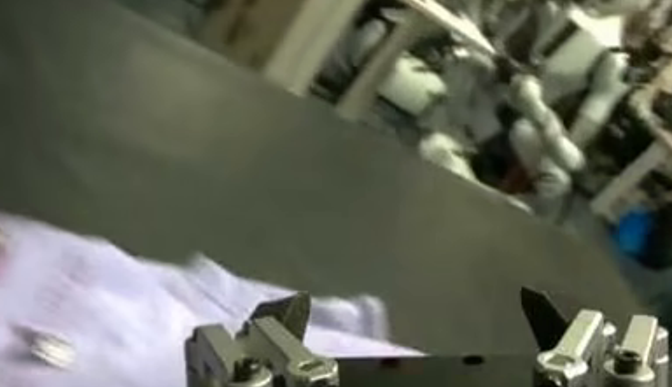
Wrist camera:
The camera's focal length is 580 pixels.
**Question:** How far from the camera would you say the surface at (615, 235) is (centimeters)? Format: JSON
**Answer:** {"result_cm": 376.8}

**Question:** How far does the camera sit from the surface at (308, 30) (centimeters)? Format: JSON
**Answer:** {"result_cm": 129.5}

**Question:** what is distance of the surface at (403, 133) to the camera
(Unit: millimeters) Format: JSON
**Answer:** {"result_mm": 2916}

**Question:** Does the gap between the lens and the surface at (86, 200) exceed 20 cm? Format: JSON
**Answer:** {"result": true}

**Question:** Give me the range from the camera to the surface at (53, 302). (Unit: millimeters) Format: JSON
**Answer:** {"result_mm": 268}

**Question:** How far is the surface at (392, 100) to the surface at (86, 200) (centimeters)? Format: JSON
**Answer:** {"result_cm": 271.8}

